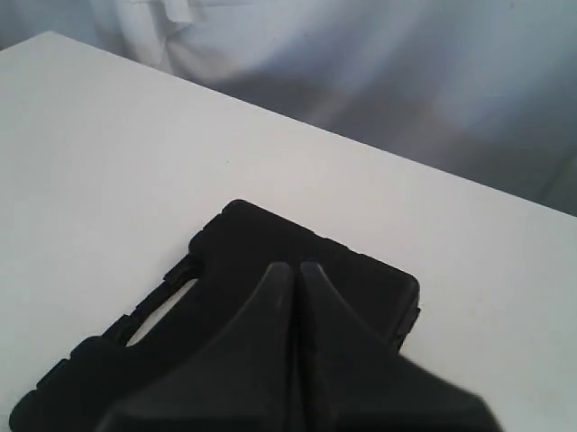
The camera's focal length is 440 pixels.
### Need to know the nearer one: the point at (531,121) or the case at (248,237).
case at (248,237)

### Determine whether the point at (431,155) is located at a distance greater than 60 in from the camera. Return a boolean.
false

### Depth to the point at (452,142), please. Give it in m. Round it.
0.74

